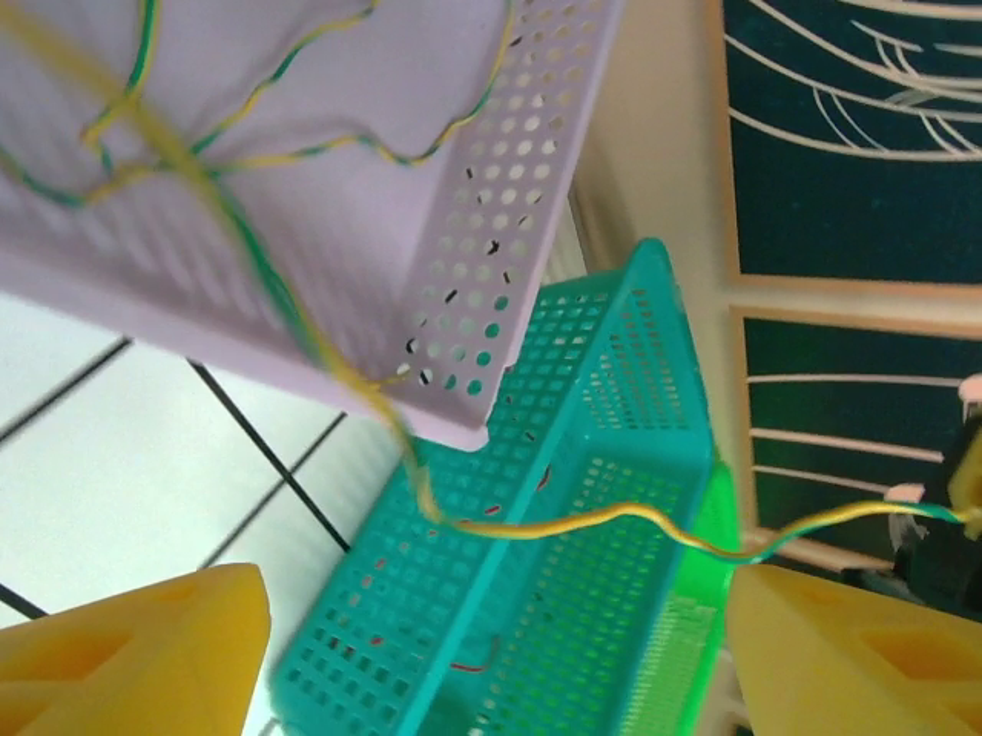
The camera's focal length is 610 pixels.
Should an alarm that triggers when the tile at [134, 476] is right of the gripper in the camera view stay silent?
yes
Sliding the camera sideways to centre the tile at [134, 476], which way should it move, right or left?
left
